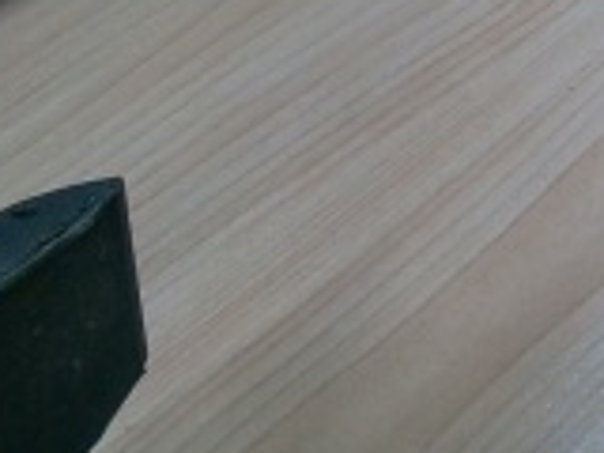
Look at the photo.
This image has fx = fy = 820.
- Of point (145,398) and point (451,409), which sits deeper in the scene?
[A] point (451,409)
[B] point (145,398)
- [B] point (145,398)
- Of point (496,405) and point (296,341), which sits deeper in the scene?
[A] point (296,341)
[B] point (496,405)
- [A] point (296,341)
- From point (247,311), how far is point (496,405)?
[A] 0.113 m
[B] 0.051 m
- [B] 0.051 m
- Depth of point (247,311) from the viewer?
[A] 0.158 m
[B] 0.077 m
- [A] 0.158 m
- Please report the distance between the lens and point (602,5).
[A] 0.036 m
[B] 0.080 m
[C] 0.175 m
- [C] 0.175 m
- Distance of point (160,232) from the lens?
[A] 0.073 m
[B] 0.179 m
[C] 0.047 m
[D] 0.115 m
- [B] 0.179 m
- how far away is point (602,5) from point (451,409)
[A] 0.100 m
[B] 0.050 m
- [A] 0.100 m
